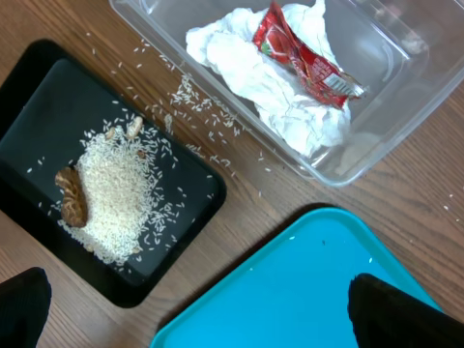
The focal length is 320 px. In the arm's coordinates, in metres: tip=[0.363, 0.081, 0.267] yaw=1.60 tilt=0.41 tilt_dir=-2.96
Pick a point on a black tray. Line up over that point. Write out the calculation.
Black tray: at (50, 104)
Where the gripper would land: (216, 194)
Error right in the image ≈ -0.201 m
Error up in the image ≈ 0.104 m
Image right, in the arm's axes = (cos(yaw), sin(yaw)) = (cos(1.60), sin(1.60)) = (-0.029, 1.000)
Image up, in the arm's axes = (-sin(yaw), cos(yaw)) = (-1.000, -0.029)
Move = error right × image right + error up × image up = -0.201 × (-0.029, 1.000) + 0.104 × (-1.000, -0.029) = (-0.098, -0.204) m
Goal = tip + move = (0.363, 0.081) + (-0.098, -0.204) = (0.265, -0.123) m
Length of the move = √((-0.098)² + (-0.204)²) = 0.226 m
Lined up before moving (within 0.02 m)? 0.226 ≥ 0.02, so no
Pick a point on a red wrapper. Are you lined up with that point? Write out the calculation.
Red wrapper: at (330, 85)
Where the gripper would land: (216, 194)
Error right in the image ≈ 0.108 m
Error up in the image ≈ 0.113 m
Image right, in the arm's axes = (cos(yaw), sin(yaw)) = (cos(1.60), sin(1.60)) = (-0.029, 1.000)
Image up, in the arm's axes = (-sin(yaw), cos(yaw)) = (-1.000, -0.029)
Move = error right × image right + error up × image up = 0.108 × (-0.029, 1.000) + 0.113 × (-1.000, -0.029) = (-0.116, 0.105) m
Goal = tip + move = (0.363, 0.081) + (-0.116, 0.105) = (0.247, 0.186) m
Length of the move = √((-0.116)² + 0.105²) = 0.156 m
Lined up (within 0.02 m)? 0.156 ≥ 0.02, so no
